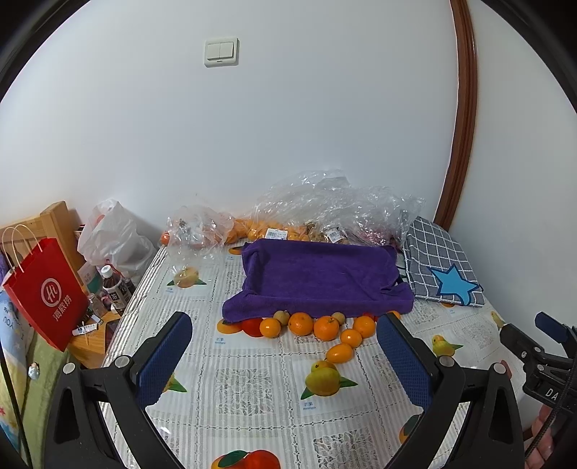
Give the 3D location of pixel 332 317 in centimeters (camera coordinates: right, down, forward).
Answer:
(7.9, 11.3, 35.5)

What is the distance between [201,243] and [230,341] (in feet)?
0.89

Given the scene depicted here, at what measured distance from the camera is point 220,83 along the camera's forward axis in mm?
453

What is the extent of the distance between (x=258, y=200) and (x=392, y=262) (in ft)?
1.35

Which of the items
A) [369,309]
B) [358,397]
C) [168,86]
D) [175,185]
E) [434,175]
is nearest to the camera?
[358,397]

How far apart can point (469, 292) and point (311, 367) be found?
1.484 feet

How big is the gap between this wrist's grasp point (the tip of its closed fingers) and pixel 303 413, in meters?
0.21

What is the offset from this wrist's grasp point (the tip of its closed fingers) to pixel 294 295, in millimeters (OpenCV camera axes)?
(18, 55, 305)

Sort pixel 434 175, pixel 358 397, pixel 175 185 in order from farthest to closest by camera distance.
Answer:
pixel 434 175 → pixel 175 185 → pixel 358 397

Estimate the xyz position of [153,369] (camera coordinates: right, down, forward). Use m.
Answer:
(-0.051, 0.046, 0.066)

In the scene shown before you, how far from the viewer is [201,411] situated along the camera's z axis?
22.4 centimetres

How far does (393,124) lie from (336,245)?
17.07 inches

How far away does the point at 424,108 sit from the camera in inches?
20.20

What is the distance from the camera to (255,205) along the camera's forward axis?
636 millimetres

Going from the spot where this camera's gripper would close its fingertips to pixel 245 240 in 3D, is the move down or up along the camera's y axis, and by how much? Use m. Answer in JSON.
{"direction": "up", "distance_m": 0.060}

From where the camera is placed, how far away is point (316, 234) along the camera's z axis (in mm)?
602

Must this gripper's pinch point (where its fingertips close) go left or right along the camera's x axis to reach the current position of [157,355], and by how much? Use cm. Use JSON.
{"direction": "left", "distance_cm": 5.1}

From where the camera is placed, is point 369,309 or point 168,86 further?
point 168,86

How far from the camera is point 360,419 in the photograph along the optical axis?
0.23 m

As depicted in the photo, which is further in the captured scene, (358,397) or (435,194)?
(435,194)

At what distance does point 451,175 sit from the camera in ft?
2.03

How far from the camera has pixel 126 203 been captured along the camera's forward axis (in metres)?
0.60

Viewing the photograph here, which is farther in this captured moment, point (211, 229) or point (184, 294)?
point (211, 229)

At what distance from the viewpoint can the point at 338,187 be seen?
630 mm

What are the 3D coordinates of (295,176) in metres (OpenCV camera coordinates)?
(0.030, -0.214, 0.624)

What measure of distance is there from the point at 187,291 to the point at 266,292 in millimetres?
166

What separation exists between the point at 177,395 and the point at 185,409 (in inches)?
0.99
